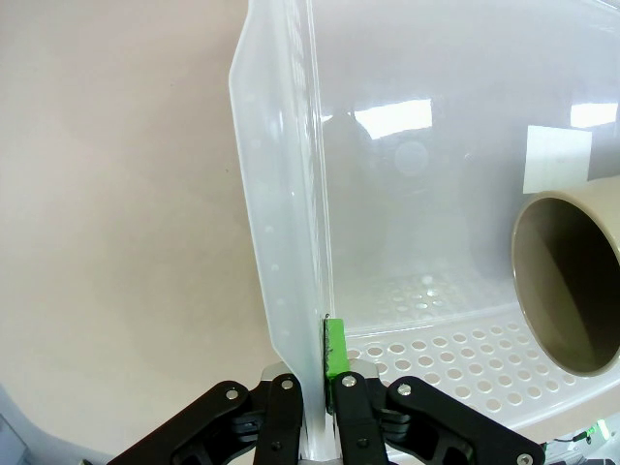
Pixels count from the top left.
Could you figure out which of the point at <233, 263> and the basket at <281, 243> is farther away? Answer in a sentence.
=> Ranking the point at <233, 263> and the basket at <281, 243> by depth, the farther comes out as the point at <233, 263>.
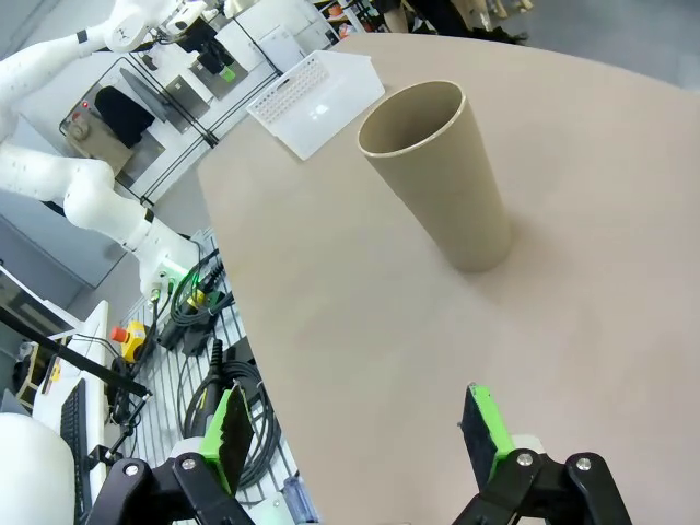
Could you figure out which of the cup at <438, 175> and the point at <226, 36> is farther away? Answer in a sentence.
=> Ranking the cup at <438, 175> and the point at <226, 36> by depth, the farther comes out as the point at <226, 36>.
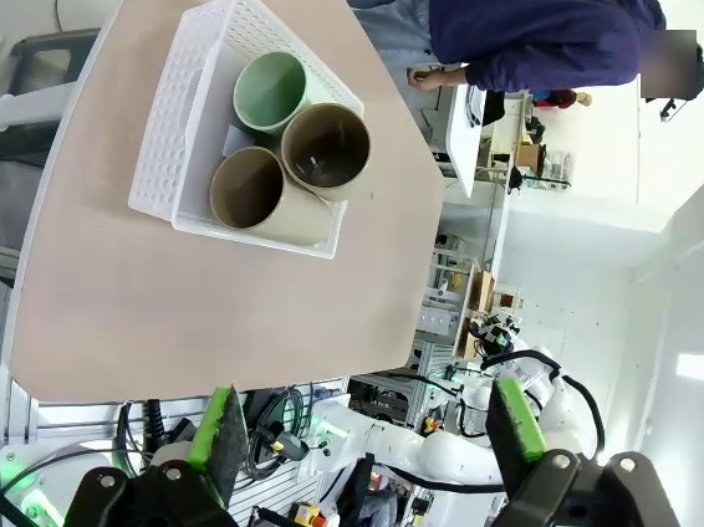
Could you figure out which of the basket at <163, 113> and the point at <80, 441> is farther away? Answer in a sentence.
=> Ranking the basket at <163, 113> and the point at <80, 441> by depth, the farther comes out as the point at <80, 441>.
